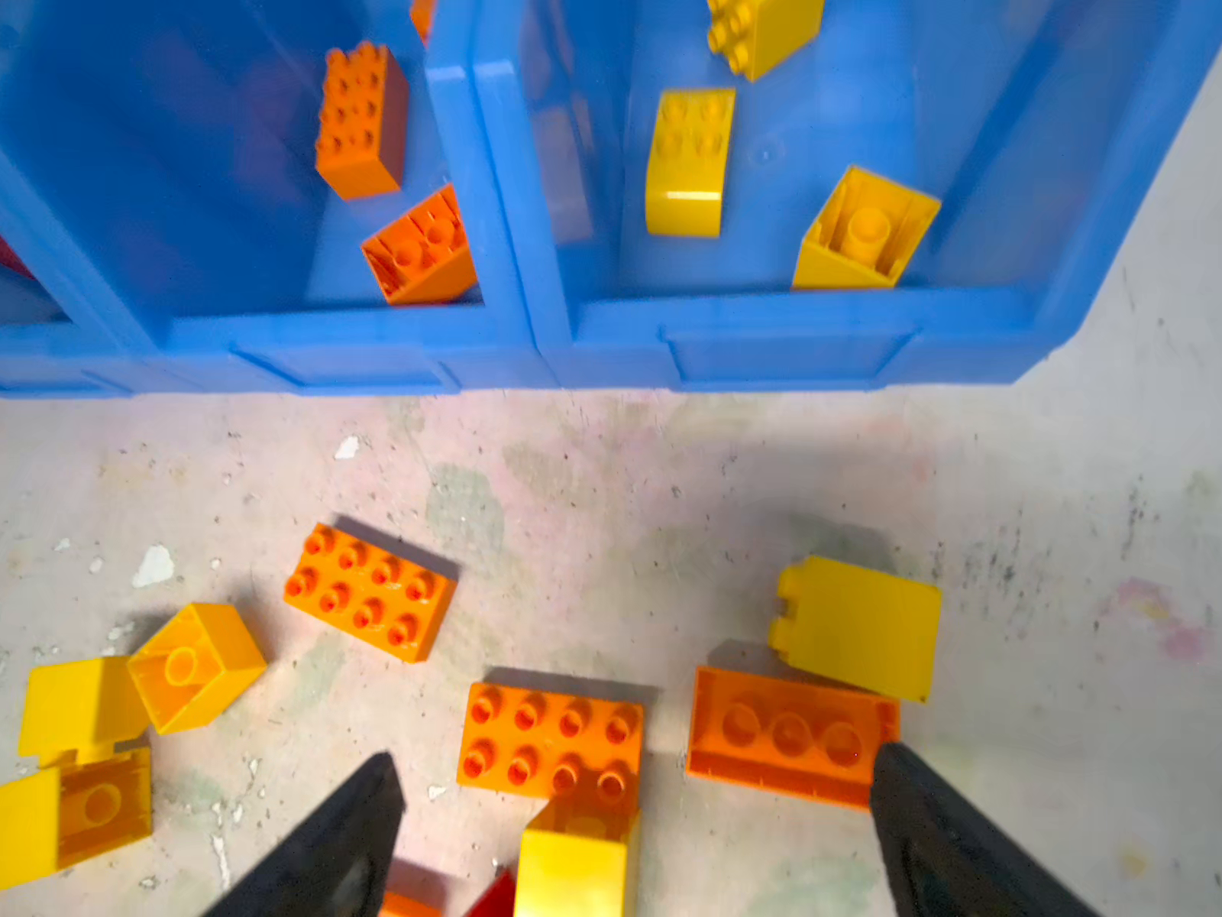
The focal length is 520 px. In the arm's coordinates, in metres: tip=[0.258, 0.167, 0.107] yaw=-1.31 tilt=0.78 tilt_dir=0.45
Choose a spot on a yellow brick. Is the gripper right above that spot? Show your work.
Yellow brick: pixel (875, 218)
Spot straight below the gripper: (674, 706)
Gap right in the picture ~ 0.073 m
Gap up in the picture ~ 0.147 m
Picture right, in the arm's axes = (cos(yaw), sin(yaw)) = (cos(-1.31), sin(-1.31)) = (0.258, -0.966)
Picture up, in the arm's axes = (-sin(yaw), cos(yaw)) = (0.966, 0.258)
Move = gap right * picture right + gap up * picture up = 0.073 * (0.258, -0.966) + 0.147 * (0.966, 0.258) = (0.161, -0.033) m
New position = tip + move = (0.258, 0.167) + (0.161, -0.033) = (0.419, 0.134) m
Length of the move = sqrt(0.161**2 + (-0.033)**2) = 0.164 m
Lined up (within 0.02 m)? 0.164 >= 0.02, so no
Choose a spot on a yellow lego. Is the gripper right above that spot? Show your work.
Yellow lego: pixel (855, 632)
Spot straight below the gripper: (674, 706)
Gap right in the picture ~ 0.057 m
Gap up in the picture ~ 0.025 m
Picture right, in the arm's axes = (cos(yaw), sin(yaw)) = (cos(-1.31), sin(-1.31)) = (0.258, -0.966)
Picture up, in the arm's axes = (-sin(yaw), cos(yaw)) = (0.966, 0.258)
Move = gap right * picture right + gap up * picture up = 0.057 * (0.258, -0.966) + 0.025 * (0.966, 0.258) = (0.039, -0.049) m
New position = tip + move = (0.258, 0.167) + (0.039, -0.049) = (0.297, 0.118) m
Length of the move = sqrt(0.039**2 + (-0.049)**2) = 0.063 m
Lined up (within 0.02 m)? 0.063 >= 0.02, so no
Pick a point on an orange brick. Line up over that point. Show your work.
Orange brick: pixel (356, 587)
Spot straight below the gripper: (674, 706)
Gap right in the picture ~ -0.127 m
Gap up in the picture ~ 0.039 m
Picture right, in the arm's axes = (cos(yaw), sin(yaw)) = (cos(-1.31), sin(-1.31)) = (0.258, -0.966)
Picture up, in the arm's axes = (-sin(yaw), cos(yaw)) = (0.966, 0.258)
Move = gap right * picture right + gap up * picture up = -0.127 * (0.258, -0.966) + 0.039 * (0.966, 0.258) = (0.005, 0.133) m
New position = tip + move = (0.258, 0.167) + (0.005, 0.133) = (0.263, 0.300) m
Length of the move = sqrt(0.005**2 + 0.133**2) = 0.133 m
Lined up already (within 0.02 m)? 0.133 >= 0.02, so no
